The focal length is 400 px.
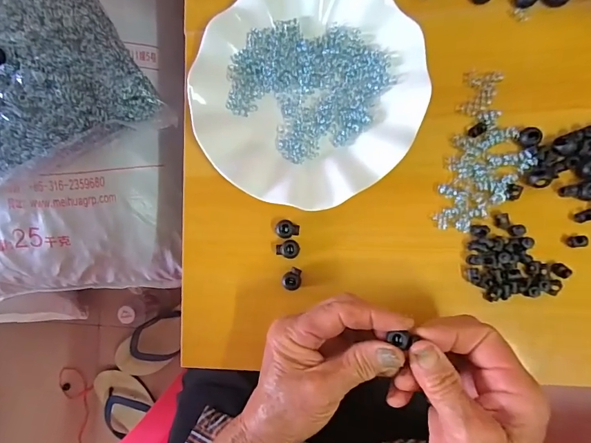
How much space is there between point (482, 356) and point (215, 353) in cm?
19.9

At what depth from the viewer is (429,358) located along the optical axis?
267 millimetres

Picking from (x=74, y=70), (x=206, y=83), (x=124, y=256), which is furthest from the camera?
(x=124, y=256)

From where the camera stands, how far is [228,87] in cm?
34.4

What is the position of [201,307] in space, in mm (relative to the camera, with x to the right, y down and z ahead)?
(-83, 75, 339)

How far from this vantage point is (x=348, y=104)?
1.140 ft

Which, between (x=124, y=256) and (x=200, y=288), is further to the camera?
(x=124, y=256)

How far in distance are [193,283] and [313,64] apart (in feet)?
0.686

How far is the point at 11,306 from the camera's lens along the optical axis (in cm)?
74.3

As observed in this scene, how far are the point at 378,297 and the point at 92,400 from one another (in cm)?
74.3

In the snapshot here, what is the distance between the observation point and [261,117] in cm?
35.0

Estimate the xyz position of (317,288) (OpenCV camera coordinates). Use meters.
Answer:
(0.017, 0.057, 0.344)

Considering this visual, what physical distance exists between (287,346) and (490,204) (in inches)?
7.83

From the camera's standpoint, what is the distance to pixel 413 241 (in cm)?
35.0

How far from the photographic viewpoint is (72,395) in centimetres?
80.4

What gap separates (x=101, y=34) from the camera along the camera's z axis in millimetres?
403

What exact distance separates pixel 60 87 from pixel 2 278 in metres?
0.240

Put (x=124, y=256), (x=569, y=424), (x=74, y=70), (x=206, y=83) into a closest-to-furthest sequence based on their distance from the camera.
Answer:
(x=206, y=83) → (x=74, y=70) → (x=124, y=256) → (x=569, y=424)

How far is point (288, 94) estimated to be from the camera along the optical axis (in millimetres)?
349

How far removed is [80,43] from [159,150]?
0.429 ft

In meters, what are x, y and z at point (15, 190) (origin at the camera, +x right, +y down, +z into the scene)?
(-0.299, -0.034, 0.393)

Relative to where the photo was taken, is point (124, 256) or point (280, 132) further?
point (124, 256)
